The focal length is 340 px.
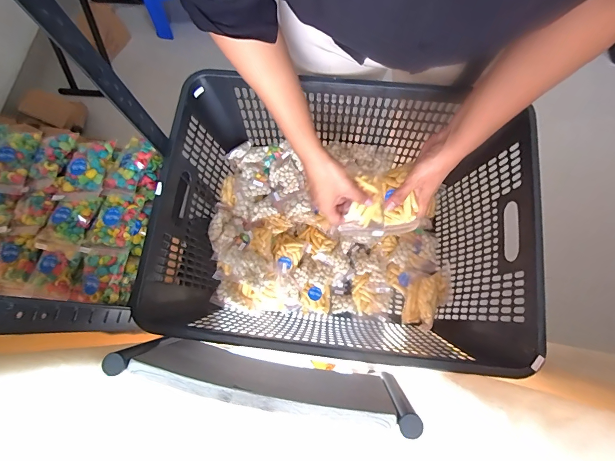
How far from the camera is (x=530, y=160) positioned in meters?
0.502

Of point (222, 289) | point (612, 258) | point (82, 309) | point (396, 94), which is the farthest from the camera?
point (612, 258)

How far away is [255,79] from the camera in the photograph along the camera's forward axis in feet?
1.365

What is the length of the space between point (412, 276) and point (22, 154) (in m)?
0.727

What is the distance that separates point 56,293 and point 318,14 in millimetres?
506

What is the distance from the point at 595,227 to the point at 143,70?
6.750 feet

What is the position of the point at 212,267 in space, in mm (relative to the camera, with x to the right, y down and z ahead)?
(-184, 71, 665)

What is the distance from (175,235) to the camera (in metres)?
0.574

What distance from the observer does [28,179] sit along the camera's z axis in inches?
21.05

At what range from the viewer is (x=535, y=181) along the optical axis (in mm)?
488

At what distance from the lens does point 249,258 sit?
641 mm

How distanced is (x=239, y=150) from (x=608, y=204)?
5.295 ft

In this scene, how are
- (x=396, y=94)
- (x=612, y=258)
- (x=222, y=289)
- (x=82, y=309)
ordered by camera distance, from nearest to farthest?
(x=82, y=309)
(x=396, y=94)
(x=222, y=289)
(x=612, y=258)

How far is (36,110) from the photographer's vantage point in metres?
1.221

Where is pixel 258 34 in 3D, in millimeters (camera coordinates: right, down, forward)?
(-56, -225, 394)

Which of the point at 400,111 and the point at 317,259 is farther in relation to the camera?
the point at 317,259

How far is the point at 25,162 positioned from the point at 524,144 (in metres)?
0.771

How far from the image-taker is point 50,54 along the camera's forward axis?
4.002 ft

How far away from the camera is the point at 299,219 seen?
685 millimetres

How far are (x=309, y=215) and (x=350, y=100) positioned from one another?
231 mm

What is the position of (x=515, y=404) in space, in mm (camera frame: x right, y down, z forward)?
(192, 160, 317)

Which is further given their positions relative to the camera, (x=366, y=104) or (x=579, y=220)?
(x=579, y=220)

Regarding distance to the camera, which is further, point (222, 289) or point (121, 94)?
point (222, 289)
